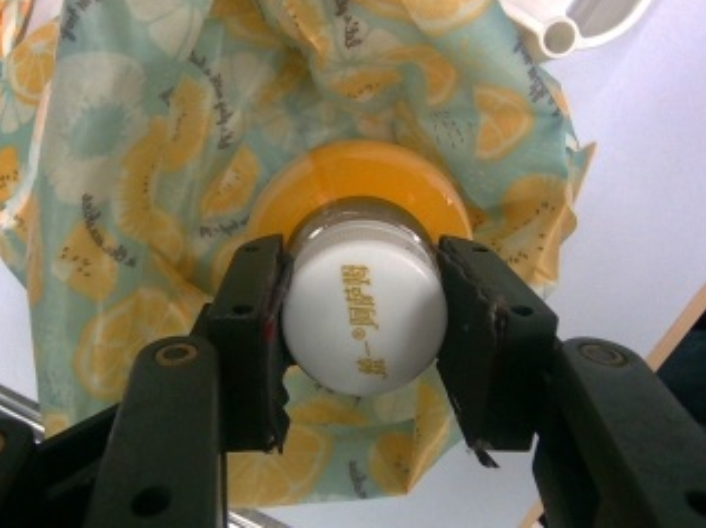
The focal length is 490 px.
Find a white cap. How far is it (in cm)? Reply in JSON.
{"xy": [364, 306], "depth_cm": 9.1}
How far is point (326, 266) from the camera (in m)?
0.089
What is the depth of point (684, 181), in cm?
24.7
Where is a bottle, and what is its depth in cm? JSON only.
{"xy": [359, 203], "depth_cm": 11.3}
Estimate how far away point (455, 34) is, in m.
0.146
